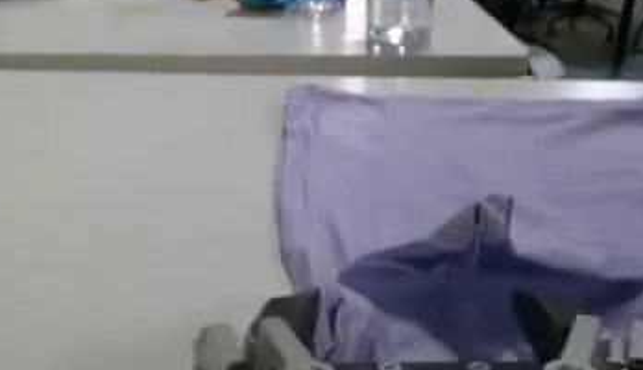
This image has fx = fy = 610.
[INFO] the surface at (509, 80) to the surface at (180, 28) dist: 35.3 centimeters
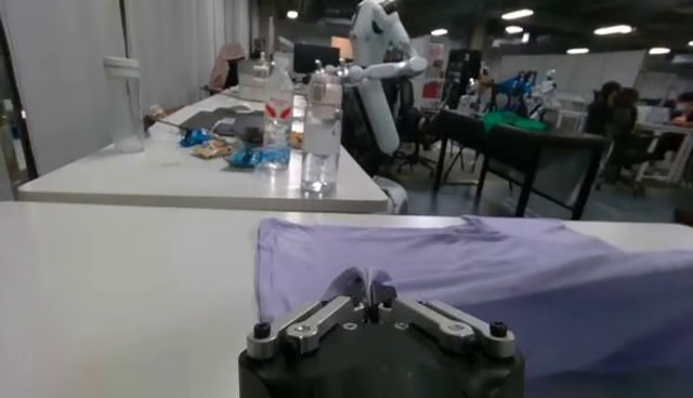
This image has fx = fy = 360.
[INFO] the surface at (375, 23) to the surface at (379, 95) dist: 38.4 centimeters
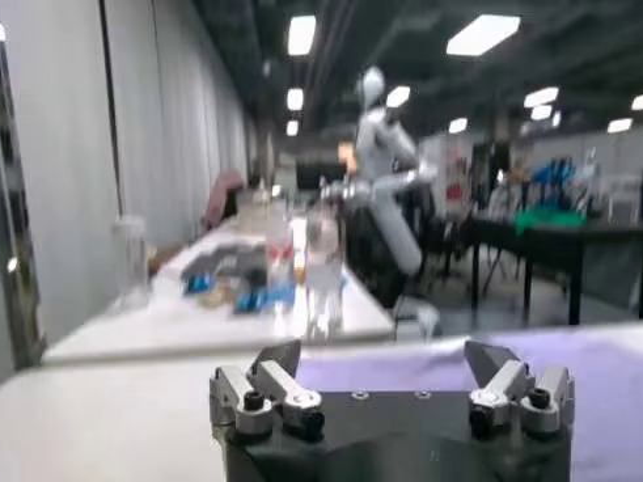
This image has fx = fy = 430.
[INFO] the surface at (544, 294) to the surface at (369, 338) dist: 271.2 centimeters
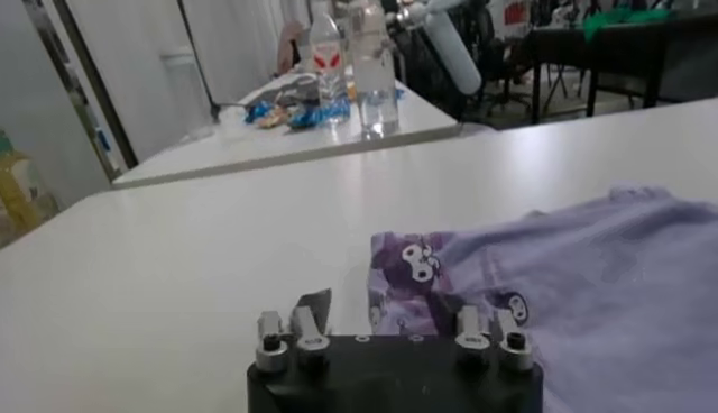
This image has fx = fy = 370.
[INFO] the surface at (374, 141) to the surface at (675, 48) dist: 200.1 centimeters
